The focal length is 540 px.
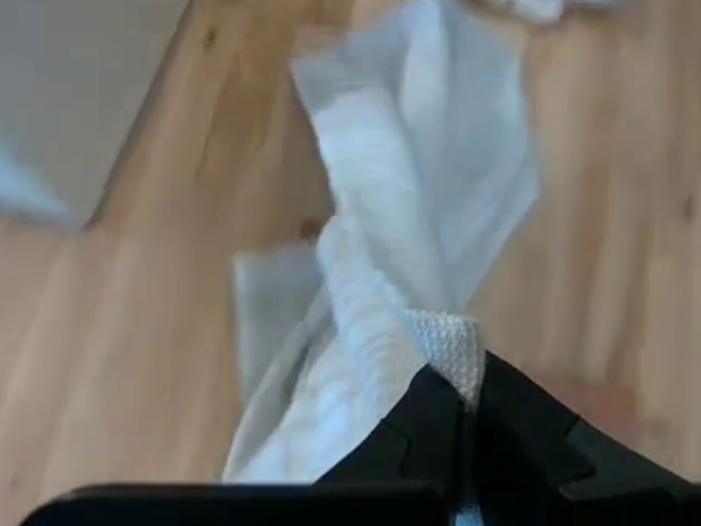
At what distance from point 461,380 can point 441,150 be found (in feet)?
1.313

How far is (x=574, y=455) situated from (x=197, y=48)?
1.681ft

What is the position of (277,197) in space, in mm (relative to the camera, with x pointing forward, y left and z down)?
(465, 59, -55)

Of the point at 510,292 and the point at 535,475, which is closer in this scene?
the point at 535,475

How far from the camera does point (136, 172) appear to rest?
467 millimetres

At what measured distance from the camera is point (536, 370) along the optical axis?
43.2cm

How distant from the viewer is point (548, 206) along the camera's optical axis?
1.541 feet

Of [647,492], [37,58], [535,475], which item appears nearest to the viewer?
[647,492]

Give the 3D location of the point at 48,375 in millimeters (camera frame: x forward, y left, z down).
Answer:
(424, 223, 84)

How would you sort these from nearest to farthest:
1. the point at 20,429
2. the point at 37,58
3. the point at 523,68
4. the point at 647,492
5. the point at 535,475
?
the point at 647,492 < the point at 535,475 < the point at 37,58 < the point at 20,429 < the point at 523,68

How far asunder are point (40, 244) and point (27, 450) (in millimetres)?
155

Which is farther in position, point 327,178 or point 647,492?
point 327,178

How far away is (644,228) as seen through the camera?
18.40 inches

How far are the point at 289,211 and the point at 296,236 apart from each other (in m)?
0.022

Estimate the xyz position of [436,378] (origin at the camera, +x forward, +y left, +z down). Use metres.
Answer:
(0.086, -0.014, 0.019)

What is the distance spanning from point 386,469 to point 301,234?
40.4 cm

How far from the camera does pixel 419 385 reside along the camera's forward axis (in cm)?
8.4

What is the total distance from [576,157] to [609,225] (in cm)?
7.1

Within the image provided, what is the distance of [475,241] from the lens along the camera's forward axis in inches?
18.06

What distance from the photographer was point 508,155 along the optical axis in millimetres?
480

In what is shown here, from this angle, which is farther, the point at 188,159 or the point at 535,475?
the point at 188,159

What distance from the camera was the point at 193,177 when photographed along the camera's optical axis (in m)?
0.468

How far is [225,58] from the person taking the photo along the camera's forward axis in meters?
0.496
